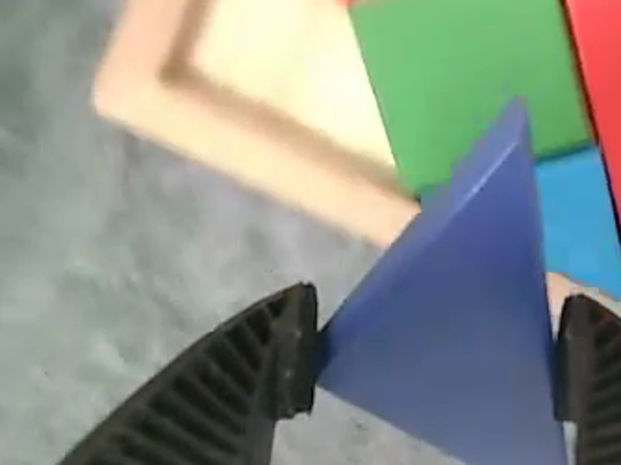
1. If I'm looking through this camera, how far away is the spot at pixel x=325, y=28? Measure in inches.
Roughly 6.1 inches
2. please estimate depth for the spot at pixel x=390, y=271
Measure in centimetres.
Roughly 11.9 centimetres
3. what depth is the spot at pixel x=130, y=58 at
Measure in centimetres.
Roughly 15.3 centimetres
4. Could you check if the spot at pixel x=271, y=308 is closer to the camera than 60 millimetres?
No
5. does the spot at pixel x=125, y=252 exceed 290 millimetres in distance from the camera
No
